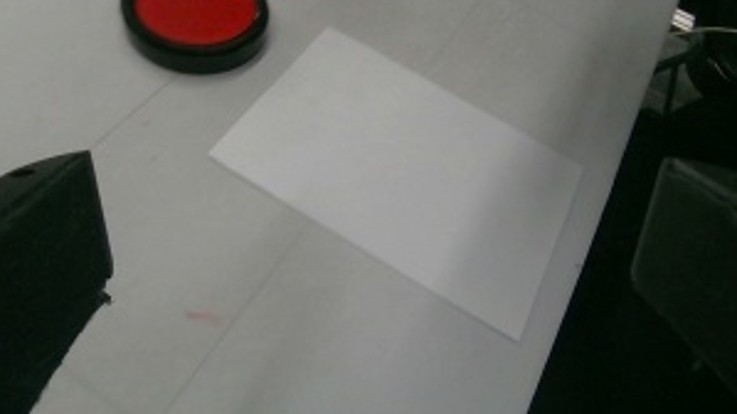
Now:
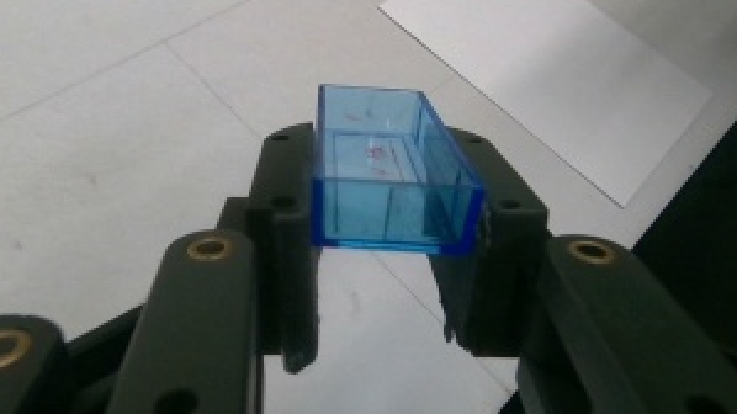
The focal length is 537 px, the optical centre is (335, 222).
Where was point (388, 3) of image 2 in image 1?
[220, 147]
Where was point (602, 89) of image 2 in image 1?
[472, 196]
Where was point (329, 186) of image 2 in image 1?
moved
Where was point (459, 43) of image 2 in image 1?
[309, 178]
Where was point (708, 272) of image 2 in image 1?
[616, 391]
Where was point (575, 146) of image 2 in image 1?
[455, 278]
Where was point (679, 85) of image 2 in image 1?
[548, 166]
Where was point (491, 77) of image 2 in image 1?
[351, 214]
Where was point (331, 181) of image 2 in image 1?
moved
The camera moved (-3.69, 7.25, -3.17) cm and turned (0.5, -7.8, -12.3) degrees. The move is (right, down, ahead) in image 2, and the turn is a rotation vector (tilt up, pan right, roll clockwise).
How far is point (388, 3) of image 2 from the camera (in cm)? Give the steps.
Same point in image 1: (220, 147)
Lens distortion: small
With the camera's turn undone = (220, 147) rotated by (-0.5, 7.8, 12.3) degrees = (312, 138)
Disparity in y = 138 − 3 = 135 px
Pixels from centre = 138 − 222 = -84 px
Depth = (focal length × move down − pixels from centre × move ahead) / disparity = (537 × 7.25 − (-84) × (-3.17)) / 135 = (3893.25 − 266.28) / 135 = 3626.97 / 135 = 26.9 cm
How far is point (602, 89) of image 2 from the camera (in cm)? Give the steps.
Same point in image 1: (472, 196)
Lens distortion: small
With the camera's turn undone = (472, 196) rotated by (-0.5, 7.8, 12.3) degrees = (555, 239)
Disparity in y = 239 − 89 = 150 px
Pixels from centre = 239 − 222 = 17 px
Depth = (focal length × move down − pixels from centre × move ahead) / disparity = (537 × 7.25 − 17 × (-3.17)) / 150 = (3893.25 − (-53.89)) / 150 = 3947.14 / 150 = 26.3 cm
